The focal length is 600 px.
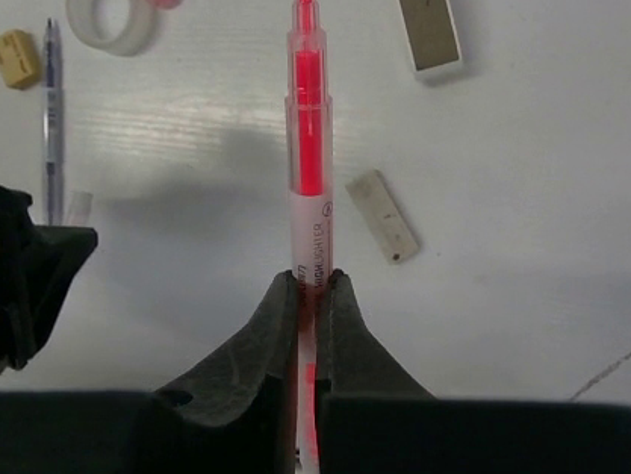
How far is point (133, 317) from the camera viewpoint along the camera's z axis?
394 millimetres

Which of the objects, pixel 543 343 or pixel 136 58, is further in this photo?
pixel 136 58

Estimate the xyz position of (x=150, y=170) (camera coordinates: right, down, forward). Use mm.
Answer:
(-105, -43, 382)

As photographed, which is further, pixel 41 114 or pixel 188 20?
pixel 41 114

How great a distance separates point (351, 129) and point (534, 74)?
0.359 feet

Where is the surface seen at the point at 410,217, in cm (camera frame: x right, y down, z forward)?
(5.7, -1.2, 35.2)

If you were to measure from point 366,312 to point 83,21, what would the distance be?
10.10 inches

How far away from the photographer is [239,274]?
377 millimetres

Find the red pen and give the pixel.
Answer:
(307, 141)

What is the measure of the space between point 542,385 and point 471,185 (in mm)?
124

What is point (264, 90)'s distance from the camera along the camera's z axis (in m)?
0.362

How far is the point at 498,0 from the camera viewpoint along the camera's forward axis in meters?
0.330

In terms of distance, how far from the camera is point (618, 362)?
1.102 ft

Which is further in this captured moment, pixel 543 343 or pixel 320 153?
pixel 543 343

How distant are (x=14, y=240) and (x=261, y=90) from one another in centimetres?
17.5

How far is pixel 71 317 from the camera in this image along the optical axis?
1.324 feet

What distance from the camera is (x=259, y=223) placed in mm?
371

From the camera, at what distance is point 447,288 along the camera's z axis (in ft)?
1.153
